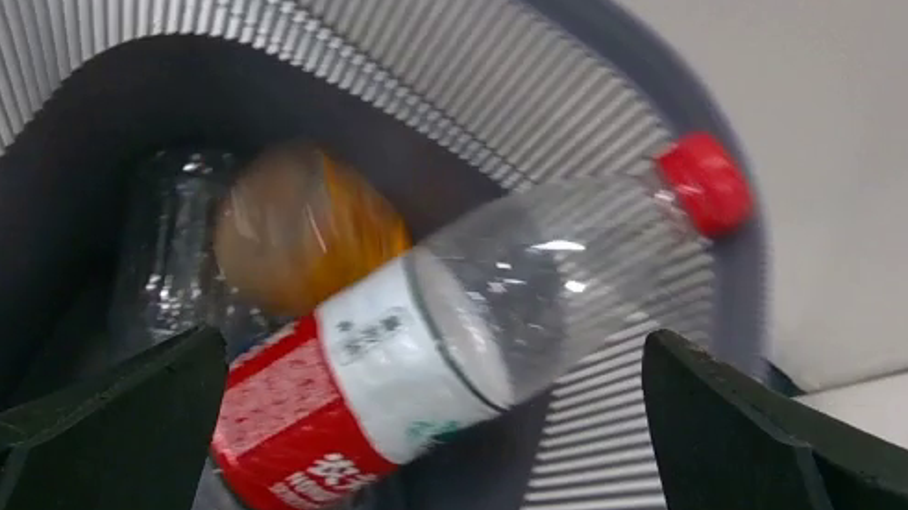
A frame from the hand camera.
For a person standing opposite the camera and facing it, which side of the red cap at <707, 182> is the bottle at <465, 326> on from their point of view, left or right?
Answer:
Right.
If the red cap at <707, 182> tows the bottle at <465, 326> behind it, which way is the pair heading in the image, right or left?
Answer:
Right.
